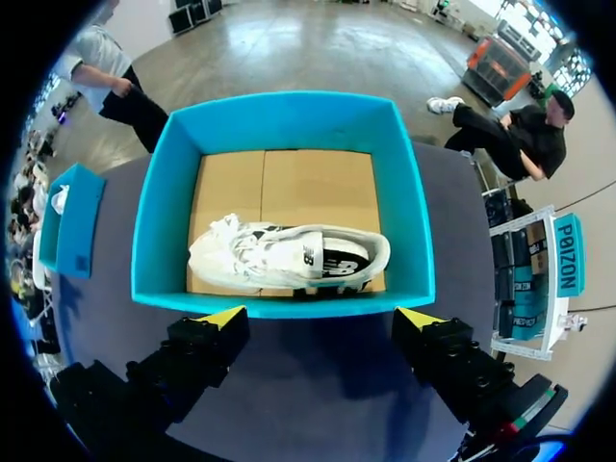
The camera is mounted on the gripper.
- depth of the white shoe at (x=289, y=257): 8.9 inches
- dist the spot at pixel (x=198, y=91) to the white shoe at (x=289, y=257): 88.5 inches
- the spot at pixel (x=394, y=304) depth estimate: 7.6 inches
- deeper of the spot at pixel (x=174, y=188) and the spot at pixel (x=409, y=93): The spot at pixel (x=409, y=93)
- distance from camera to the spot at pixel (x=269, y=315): 7.1 inches
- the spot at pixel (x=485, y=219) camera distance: 15.2 inches
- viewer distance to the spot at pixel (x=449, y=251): 14.1 inches
